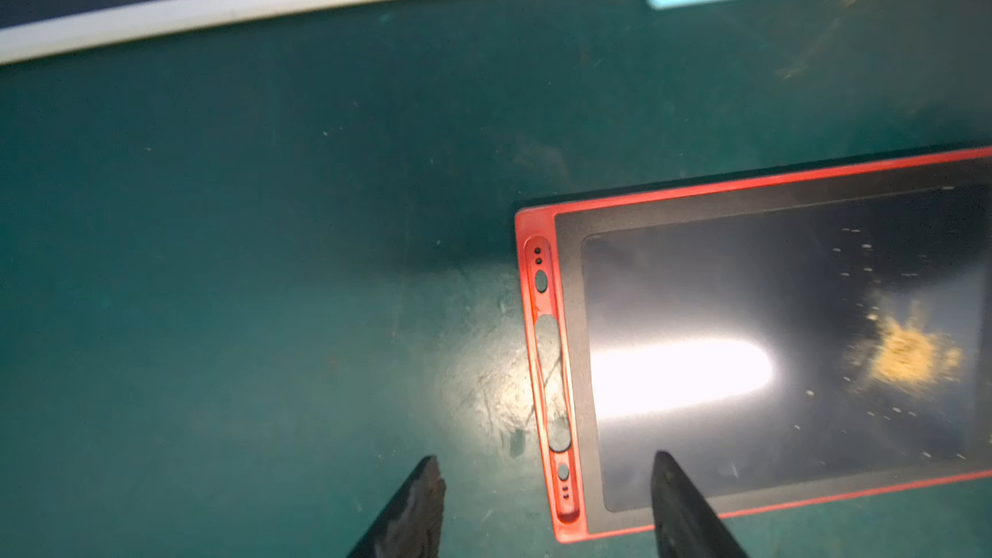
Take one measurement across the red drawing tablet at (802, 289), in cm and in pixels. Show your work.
Physical span ≈ 14.6 cm
Edge pixels: (787, 174), (831, 499)
Span in pixels = sqrt((831 - 787)^2 + (499 - 174)^2) = 328 px
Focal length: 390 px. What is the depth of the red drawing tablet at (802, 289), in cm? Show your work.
Distance from the camera = focal length * physical span / span in pixels = 390 * 14.6 / 328 = 17.4 cm
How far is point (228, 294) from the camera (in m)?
0.150
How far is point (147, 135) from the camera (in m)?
0.138
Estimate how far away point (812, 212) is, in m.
0.153
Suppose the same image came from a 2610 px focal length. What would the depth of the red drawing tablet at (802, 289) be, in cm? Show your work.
Distance from the camera = focal length * physical span / span in pixels = 2610 * 14.6 / 328 = 116.2 cm
